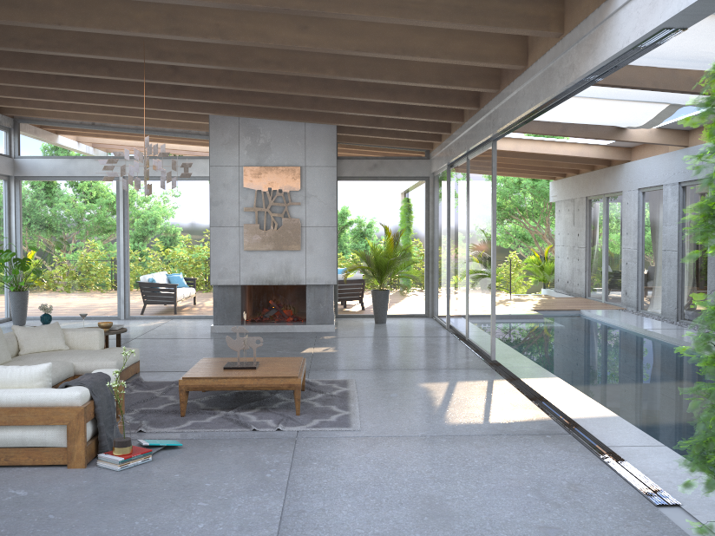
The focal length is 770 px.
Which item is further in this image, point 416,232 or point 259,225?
point 416,232

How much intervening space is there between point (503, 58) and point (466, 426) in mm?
3384

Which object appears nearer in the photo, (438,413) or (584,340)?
(438,413)

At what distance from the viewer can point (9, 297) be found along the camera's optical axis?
13.3 metres

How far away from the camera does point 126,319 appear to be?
14476 mm

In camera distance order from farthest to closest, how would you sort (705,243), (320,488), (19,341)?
(19,341) → (320,488) → (705,243)

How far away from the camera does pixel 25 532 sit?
4.10 metres

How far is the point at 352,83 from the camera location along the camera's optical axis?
944cm

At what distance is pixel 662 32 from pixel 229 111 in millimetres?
8271

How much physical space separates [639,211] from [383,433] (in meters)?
11.1

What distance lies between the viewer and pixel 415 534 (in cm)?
403

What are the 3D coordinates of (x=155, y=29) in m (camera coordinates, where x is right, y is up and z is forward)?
(-1.84, 2.18, 7.03)

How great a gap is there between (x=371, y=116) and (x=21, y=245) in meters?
7.27

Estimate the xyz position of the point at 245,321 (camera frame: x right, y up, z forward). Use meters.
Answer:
(-1.91, -0.91, 13.13)

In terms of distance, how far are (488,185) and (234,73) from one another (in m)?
3.45

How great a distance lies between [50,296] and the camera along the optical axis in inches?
571

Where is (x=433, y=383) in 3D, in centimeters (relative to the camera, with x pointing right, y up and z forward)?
(80, -122, 812)

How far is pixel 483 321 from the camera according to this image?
1011 centimetres

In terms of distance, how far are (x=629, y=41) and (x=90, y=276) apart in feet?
39.3

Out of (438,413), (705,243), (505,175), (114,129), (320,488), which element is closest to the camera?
(705,243)

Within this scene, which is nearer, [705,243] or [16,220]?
[705,243]

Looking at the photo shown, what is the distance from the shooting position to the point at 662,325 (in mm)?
13090

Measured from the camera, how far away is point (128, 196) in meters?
14.5
